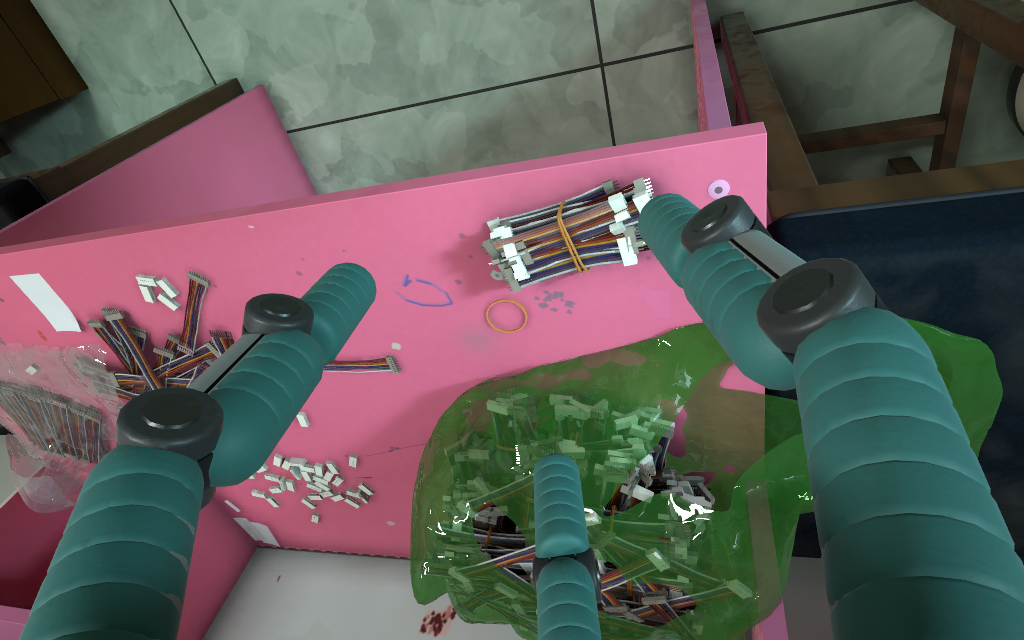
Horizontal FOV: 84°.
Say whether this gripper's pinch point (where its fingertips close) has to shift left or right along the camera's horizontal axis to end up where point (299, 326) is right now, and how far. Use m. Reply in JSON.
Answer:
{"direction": "left", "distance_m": 0.051}

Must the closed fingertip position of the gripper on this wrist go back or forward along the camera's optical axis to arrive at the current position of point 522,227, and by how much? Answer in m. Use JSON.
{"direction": "forward", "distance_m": 0.188}

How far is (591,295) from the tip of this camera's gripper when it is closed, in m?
0.239

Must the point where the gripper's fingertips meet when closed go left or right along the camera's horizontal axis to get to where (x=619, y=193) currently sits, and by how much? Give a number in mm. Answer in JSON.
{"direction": "right", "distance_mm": 58}

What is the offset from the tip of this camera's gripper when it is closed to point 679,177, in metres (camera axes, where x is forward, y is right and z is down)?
(0.164, 0.095, -0.092)

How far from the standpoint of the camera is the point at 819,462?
0.062 m

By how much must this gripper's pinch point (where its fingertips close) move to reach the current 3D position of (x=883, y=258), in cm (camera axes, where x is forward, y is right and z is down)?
(17.2, 22.0, -4.6)

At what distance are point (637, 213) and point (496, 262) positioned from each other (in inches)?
3.73

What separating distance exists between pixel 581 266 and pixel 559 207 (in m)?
0.039

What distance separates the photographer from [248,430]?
0.318ft

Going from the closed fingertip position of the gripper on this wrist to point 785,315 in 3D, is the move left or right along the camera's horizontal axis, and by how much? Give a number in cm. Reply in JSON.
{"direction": "right", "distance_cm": 3.5}

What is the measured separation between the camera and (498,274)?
40.5 cm

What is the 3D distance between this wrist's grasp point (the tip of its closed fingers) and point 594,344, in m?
0.266

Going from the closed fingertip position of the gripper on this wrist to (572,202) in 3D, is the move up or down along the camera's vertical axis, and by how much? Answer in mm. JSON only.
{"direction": "up", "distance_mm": 82}

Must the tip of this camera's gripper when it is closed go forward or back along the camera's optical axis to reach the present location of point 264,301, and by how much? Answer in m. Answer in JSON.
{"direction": "back", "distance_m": 0.039}

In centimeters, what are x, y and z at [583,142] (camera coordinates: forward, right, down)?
(109.9, 13.9, -34.5)

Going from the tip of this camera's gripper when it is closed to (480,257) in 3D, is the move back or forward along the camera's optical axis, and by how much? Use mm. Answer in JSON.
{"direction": "forward", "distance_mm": 232}

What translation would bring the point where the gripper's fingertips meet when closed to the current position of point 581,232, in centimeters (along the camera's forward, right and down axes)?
(17.5, 3.9, -6.2)

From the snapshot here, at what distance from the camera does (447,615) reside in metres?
0.644

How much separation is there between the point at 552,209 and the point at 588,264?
0.041m
